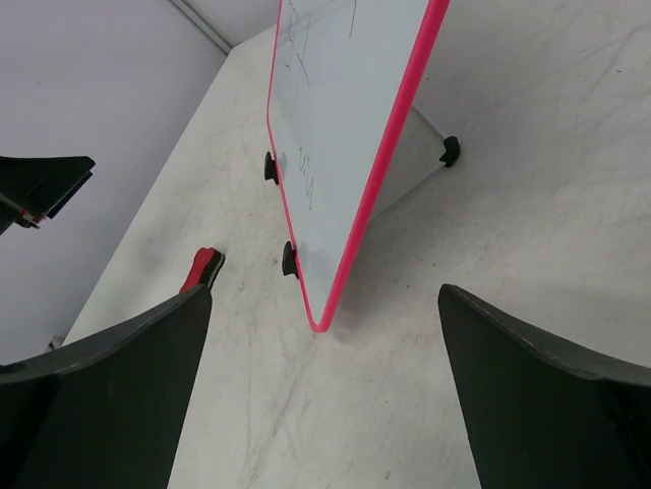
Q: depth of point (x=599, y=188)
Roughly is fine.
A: 227 mm
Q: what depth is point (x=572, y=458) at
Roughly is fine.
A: 70 mm
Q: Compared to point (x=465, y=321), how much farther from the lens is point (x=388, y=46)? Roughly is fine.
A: 47 mm
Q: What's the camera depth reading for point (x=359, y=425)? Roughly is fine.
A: 258 mm
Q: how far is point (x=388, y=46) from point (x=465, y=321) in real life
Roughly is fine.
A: 122 mm
